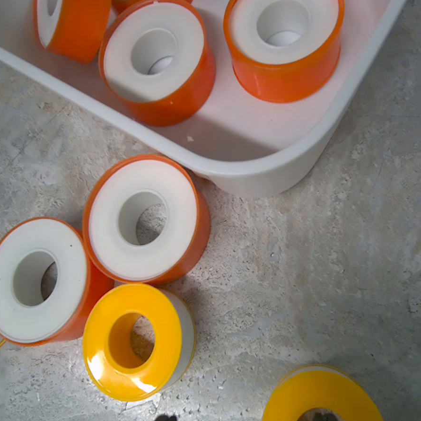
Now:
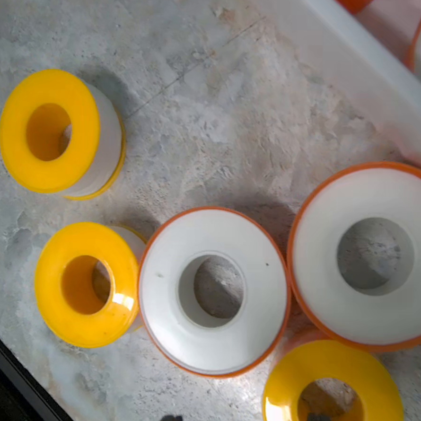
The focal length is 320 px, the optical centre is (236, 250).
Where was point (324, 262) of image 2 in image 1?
[110, 233]
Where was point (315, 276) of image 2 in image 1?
[105, 244]
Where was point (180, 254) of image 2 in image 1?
[12, 259]
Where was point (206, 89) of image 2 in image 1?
[39, 153]
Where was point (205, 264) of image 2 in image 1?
[47, 270]
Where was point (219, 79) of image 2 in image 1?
[47, 145]
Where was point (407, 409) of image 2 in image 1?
[210, 332]
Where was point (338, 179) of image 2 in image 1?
[109, 176]
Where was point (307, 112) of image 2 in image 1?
[105, 149]
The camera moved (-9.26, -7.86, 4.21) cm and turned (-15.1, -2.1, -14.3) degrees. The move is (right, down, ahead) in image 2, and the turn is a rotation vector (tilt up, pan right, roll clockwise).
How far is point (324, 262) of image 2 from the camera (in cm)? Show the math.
In image 1: (110, 233)
Lens distortion: small
With the camera's turn undone = (110, 233) rotated by (15.1, 2.1, 14.3) degrees = (135, 115)
Disparity in x = 135 − 324 = -189 px
Pixels from centre = 135 − 236 = -101 px
Depth = (focal length × move right − pixels from centre × move ahead) ÷ disparity = (320 × (-9.26) − (-101) × 4.21) ÷ (-189) = (-2963.2 − (-425.21)) ÷ (-189) = -2537.99 ÷ (-189) = 13.4 cm
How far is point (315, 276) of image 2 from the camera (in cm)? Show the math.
In image 1: (105, 244)
Lens distortion: small
With the camera's turn undone = (105, 244) rotated by (15.1, 2.1, 14.3) degrees = (128, 126)
Disparity in x = 128 − 315 = -187 px
Pixels from centre = 128 − 236 = -108 px
Depth = (focal length × move right − pixels from centre × move ahead) ÷ disparity = (320 × (-9.26) − (-108) × 4.21) ÷ (-187) = (-2963.2 − (-454.68)) ÷ (-187) = -2508.52 ÷ (-187) = 13.4 cm
